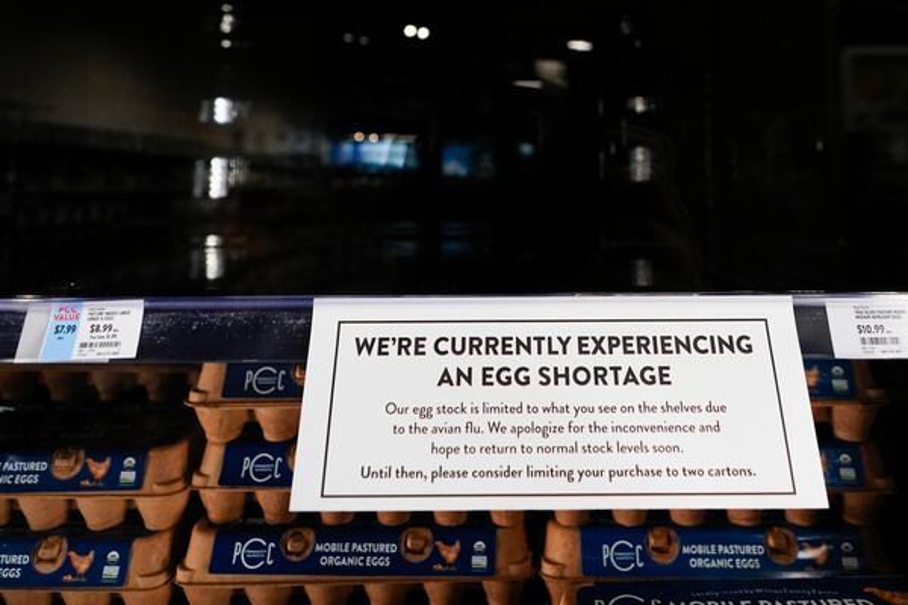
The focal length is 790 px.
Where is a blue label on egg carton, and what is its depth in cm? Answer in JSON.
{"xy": [354, 552], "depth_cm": 65.5}
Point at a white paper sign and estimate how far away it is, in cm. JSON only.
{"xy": [554, 406], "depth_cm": 52.0}
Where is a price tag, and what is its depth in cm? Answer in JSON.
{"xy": [93, 331], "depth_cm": 54.8}
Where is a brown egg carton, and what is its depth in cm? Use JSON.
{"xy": [839, 492], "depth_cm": 66.3}
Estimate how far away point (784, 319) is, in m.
0.541
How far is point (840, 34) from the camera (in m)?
0.814
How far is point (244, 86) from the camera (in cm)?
82.6
